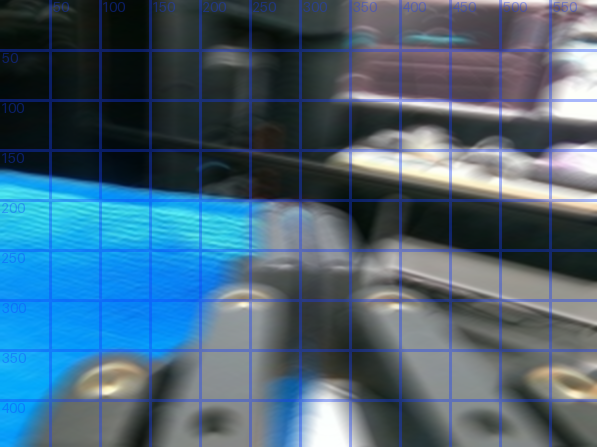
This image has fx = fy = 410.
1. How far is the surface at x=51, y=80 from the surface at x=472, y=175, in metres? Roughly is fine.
1.3
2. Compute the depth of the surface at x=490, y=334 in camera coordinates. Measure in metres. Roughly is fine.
1.8
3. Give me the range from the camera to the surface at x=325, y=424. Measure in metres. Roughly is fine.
0.4
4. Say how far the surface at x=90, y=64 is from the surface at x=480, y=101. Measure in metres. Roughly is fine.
1.3
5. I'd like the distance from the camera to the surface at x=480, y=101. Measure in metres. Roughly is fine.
1.4
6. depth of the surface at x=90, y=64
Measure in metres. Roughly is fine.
1.3
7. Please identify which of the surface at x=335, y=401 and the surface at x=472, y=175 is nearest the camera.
surface at x=335, y=401
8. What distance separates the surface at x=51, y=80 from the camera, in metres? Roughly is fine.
1.2
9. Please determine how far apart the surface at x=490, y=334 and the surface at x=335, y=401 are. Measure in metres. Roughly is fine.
1.5
